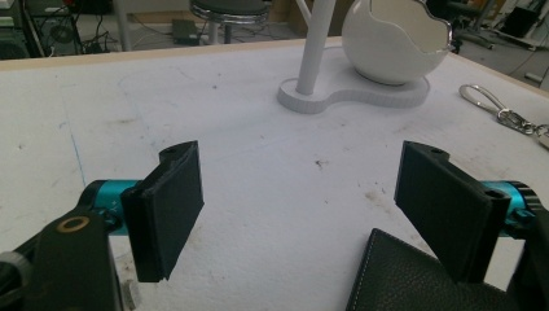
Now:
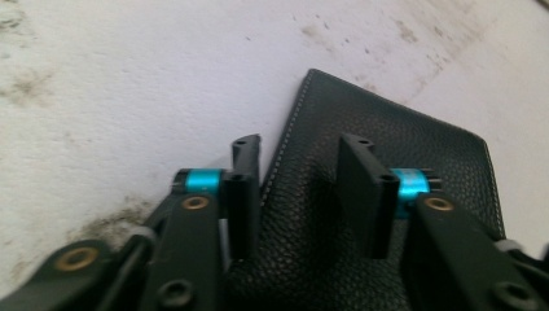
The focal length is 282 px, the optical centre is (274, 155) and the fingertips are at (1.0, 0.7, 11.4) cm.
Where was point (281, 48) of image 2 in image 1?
[350, 210]
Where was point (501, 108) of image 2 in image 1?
out of view
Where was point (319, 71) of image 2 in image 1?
[380, 231]
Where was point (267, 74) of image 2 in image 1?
[341, 232]
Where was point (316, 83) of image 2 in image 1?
[379, 241]
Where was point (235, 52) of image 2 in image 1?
[317, 213]
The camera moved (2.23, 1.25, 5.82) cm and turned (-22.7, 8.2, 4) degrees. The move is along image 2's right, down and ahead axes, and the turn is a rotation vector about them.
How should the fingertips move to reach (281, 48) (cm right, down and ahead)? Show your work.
In image 1: (350, 210)
Lens distortion: small
Without the rotation = (350, 210) rotated by (22.7, -8.2, -4) degrees = (308, 93)
Parallax in y = 93 − 48 = 45 px
Pixels from centre = 93 − 155 = -62 px
Depth = (focal length × move down − pixels from centre × move ahead) ÷ parallax = (282 × 1.25 − (-62) × 5.82) ÷ 45 = (352.5 − (-360.84)) ÷ 45 = 713.34 ÷ 45 = 15.9 cm
Right of the camera = (x − centre x) × depth ÷ focal length = (281 − 274) × 15.9 ÷ 282 = 0.4 cm
Down from the camera = (y − centre y) × depth ÷ focal length = (48 − 155) × 15.9 ÷ 282 = -6.0 cm
From the fingertips = (right, down, depth) − fingertips = (0.4, -6.0, 15.9) − (1.0, 0.7, 11.4) = (-0.6, -6.7, 4.5) cm
Between the fingers? no
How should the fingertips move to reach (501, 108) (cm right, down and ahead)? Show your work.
In image 1: out of view, so can't triangulate
Depth by eye ≈ 18.1 cm
Right of the camera ≈ 14.7 cm
Down from the camera ≈ -3.1 cm
From the fingertips = (right, down, depth) − fingertips = (14.7, -3.1, 18.1) − (1.0, 0.7, 11.4) = (13.7, -3.8, 6.7) cm
Between the fingers? no
